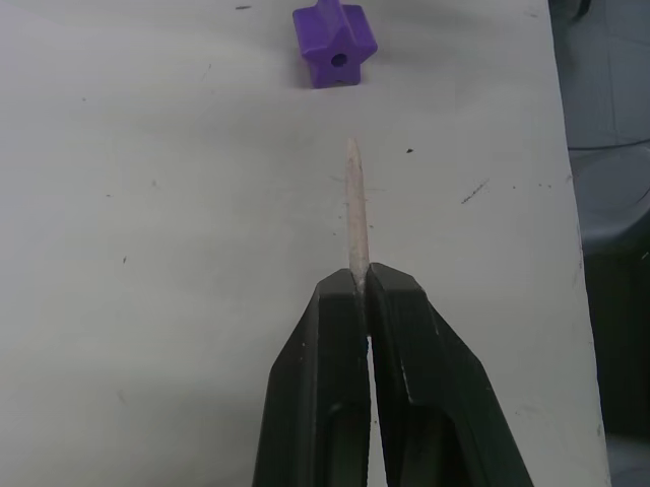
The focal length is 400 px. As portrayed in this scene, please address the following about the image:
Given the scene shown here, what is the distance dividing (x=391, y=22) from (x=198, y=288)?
6.73 inches

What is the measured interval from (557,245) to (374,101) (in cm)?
10.0

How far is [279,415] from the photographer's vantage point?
2.36 inches

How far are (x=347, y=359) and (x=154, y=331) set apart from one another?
9.5 cm

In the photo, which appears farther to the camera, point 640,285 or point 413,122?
point 640,285

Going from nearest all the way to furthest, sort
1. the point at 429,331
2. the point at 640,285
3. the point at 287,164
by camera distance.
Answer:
the point at 429,331 → the point at 287,164 → the point at 640,285

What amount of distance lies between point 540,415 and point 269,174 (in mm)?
130

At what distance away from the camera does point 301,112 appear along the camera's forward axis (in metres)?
0.180

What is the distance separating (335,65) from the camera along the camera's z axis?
175 millimetres

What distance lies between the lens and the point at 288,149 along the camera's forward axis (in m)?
0.170

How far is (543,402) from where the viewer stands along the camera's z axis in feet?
0.424

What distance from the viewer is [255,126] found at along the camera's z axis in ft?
0.578

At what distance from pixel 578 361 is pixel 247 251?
0.122 metres

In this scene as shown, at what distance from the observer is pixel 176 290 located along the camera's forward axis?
0.141m

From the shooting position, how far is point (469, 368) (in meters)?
0.065

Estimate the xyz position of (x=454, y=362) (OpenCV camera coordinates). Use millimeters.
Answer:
(21, 20, 65)

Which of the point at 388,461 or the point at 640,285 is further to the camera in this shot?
the point at 640,285

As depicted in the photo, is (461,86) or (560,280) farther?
(461,86)

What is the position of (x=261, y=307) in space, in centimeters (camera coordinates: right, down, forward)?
(-2.2, 2.3, 13.9)

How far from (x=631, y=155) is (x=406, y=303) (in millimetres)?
354

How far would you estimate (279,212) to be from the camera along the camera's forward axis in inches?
6.10

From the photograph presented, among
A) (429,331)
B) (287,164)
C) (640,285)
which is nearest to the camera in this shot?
(429,331)

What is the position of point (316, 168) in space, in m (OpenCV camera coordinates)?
(-0.004, -0.030, 0.166)
